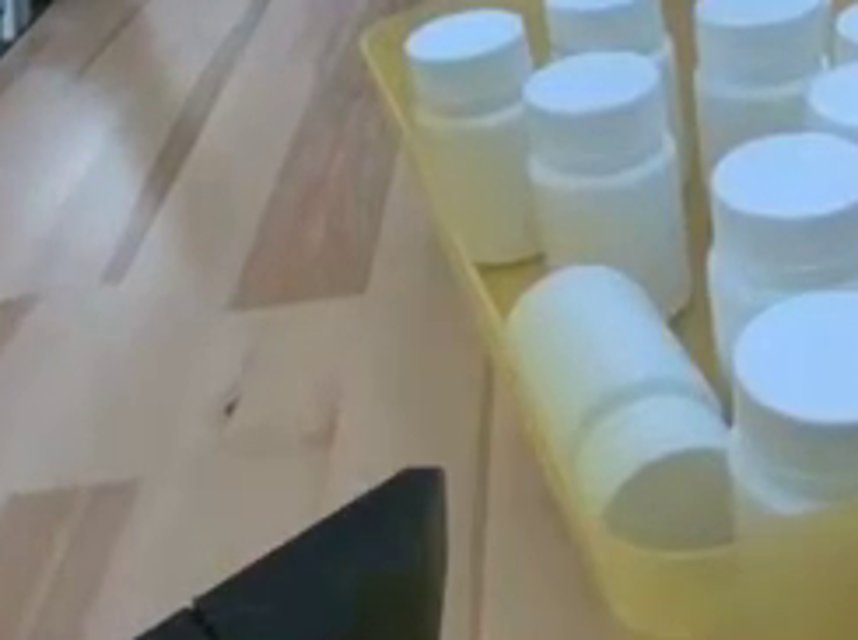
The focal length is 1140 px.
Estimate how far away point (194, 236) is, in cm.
40.8
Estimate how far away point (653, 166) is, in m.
0.294
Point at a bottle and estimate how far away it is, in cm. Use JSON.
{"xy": [604, 155], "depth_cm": 28.9}
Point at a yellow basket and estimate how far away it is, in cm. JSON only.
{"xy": [782, 620], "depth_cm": 19.1}
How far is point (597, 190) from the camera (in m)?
0.293
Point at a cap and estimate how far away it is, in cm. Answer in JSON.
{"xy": [464, 47], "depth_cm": 32.6}
